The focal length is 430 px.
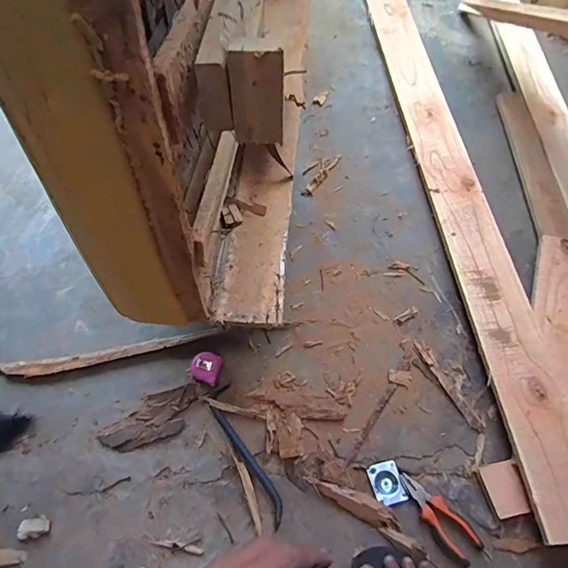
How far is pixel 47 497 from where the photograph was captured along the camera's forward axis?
0.719 metres

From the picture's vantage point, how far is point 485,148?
1.147m

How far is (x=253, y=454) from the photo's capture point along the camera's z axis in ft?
2.534

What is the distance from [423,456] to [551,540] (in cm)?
21.7

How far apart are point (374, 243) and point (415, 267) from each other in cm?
10.5

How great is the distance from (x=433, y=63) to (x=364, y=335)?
835mm

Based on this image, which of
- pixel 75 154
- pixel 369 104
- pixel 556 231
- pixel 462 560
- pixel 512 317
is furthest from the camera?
pixel 369 104

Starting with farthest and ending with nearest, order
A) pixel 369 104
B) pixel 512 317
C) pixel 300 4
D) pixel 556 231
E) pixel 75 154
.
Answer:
pixel 369 104 → pixel 300 4 → pixel 556 231 → pixel 512 317 → pixel 75 154

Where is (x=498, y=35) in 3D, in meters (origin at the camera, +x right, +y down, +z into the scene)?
(0.640, -0.741, 1.305)

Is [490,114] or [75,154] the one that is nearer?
[75,154]

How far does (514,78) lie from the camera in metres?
1.228

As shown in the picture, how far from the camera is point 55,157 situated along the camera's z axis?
46.7 centimetres

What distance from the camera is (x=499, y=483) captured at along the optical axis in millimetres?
753

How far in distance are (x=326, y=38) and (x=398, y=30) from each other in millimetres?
211

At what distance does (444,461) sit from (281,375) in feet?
1.108

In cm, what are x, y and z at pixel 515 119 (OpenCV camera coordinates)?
(59.8, -42.4, 112.7)

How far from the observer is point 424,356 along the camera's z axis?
0.868 m

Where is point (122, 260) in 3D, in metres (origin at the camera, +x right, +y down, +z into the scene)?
(-0.227, -0.032, 0.598)

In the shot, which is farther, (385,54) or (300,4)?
(385,54)

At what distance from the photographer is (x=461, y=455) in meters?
0.783

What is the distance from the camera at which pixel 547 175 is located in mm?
1045

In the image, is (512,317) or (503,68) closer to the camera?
(512,317)

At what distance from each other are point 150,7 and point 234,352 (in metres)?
0.622
